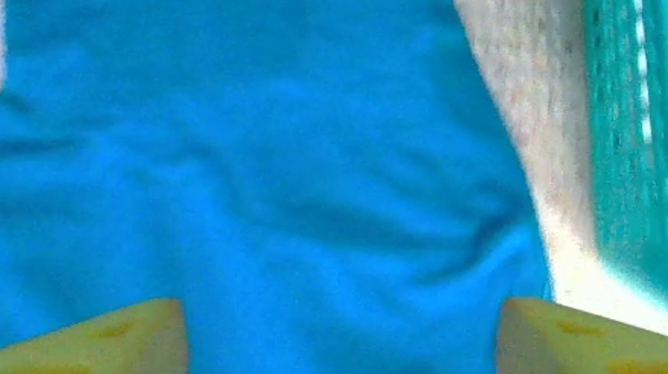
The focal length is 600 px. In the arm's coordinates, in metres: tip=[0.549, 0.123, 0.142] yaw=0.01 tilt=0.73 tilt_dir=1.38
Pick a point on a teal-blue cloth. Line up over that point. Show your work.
Teal-blue cloth: at (244, 123)
Where the gripper would land: (280, 291)
Gap right in the picture ≈ -0.014 m
Gap up in the picture ≈ 0.061 m
Picture right, in the arm's axes = (cos(yaw), sin(yaw)) = (cos(0.01), sin(0.01)) = (1.000, 0.010)
Picture up, in the arm's axes = (-sin(yaw), cos(yaw)) = (-0.010, 1.000)
Move = gap right * picture right + gap up * picture up = -0.014 * (1.000, 0.010) + 0.061 * (-0.010, 1.000) = (-0.015, 0.061) m
Goal = tip + move = (0.549, 0.123) + (-0.015, 0.061) = (0.534, 0.184) m
Length of the move = sqrt((-0.015)^2 + 0.061^2) = 0.063 m
Lined up before the move (within 0.02 m)? 0.063 >= 0.02, so no
